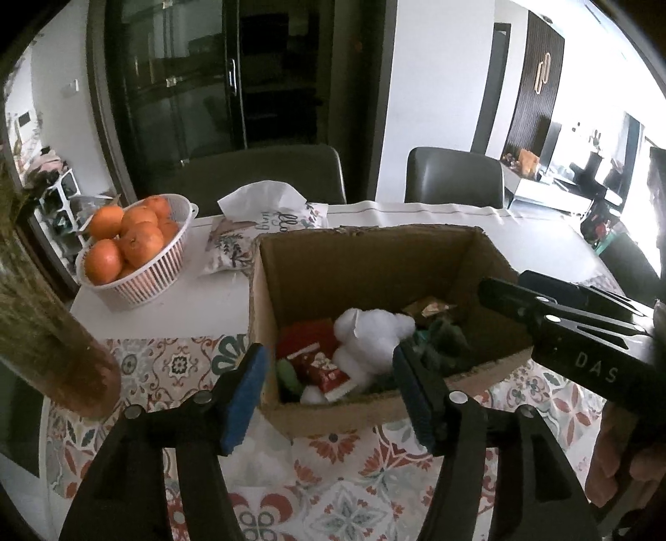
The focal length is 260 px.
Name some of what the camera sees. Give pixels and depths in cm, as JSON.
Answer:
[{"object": "printed fabric tissue pouch", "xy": [267, 225], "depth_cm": 37.5}, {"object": "open brown cardboard box", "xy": [366, 254], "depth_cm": 24.6}, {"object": "small brown wrapper", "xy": [429, 308], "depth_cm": 26.9}, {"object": "fluffy white plush toy", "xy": [371, 333], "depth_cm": 21.0}]

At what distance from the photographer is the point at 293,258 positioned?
23.6 cm

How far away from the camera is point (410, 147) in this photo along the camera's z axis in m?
1.238

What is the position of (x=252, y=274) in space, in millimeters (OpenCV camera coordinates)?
(-57, -7, 184)

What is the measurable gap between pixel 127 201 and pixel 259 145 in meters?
0.888

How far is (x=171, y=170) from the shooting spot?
1192mm

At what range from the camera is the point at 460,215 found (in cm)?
54.0

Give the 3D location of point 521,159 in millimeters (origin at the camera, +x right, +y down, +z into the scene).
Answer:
(1957, -1268, 1843)

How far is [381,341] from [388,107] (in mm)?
1284

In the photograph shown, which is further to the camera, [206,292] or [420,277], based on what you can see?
[206,292]

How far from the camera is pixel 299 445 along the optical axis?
231 mm

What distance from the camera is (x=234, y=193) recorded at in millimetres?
339

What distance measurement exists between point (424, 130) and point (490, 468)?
4.839 ft

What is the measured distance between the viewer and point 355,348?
21.1 centimetres

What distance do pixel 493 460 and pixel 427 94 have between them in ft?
4.839

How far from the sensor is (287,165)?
0.490m

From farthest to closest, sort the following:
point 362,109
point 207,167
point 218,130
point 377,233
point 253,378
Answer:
point 362,109
point 218,130
point 207,167
point 377,233
point 253,378

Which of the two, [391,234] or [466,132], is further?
[466,132]
